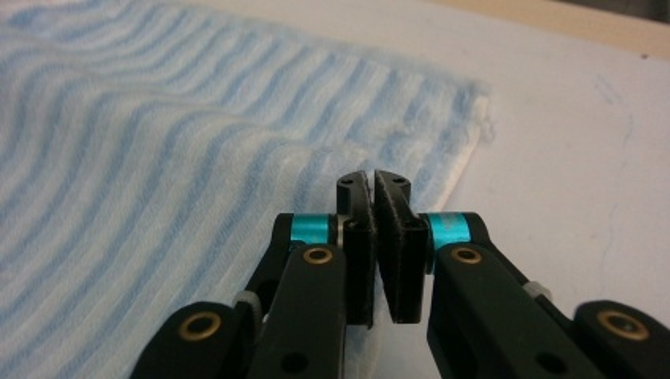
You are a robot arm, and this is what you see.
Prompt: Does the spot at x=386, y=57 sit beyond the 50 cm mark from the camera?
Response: no

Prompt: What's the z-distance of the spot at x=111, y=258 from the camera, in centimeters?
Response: 13.3 cm

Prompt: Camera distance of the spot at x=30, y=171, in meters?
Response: 0.160 m

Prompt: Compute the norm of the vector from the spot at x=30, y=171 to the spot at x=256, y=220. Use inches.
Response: 4.5 in

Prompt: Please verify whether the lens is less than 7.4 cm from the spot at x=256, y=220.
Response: no

